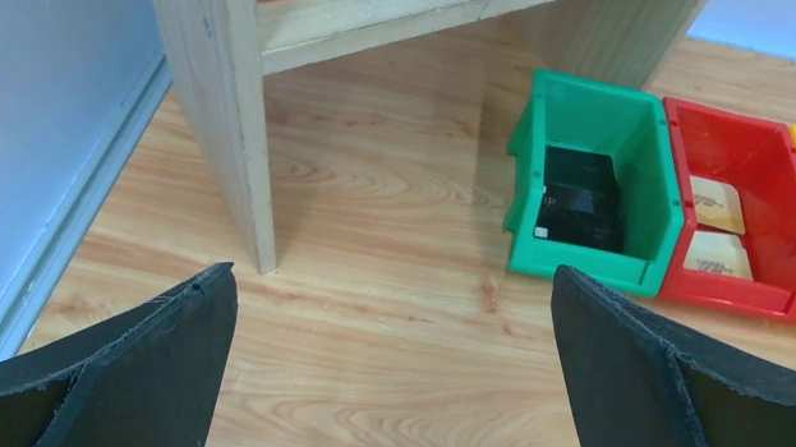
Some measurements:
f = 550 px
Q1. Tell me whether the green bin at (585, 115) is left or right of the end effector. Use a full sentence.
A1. To bring the tool in line with the green bin at (585, 115), nudge it right.

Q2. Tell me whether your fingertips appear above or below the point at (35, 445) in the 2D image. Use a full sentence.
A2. The fingertips appear above the point at (35, 445) in the 2D image.

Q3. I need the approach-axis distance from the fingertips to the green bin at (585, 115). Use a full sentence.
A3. The fingertips would draw even with the green bin at (585, 115) after a forward move of 0.311 m.

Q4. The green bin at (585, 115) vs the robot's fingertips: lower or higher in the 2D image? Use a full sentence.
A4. The green bin at (585, 115) is higher in the 2D image.

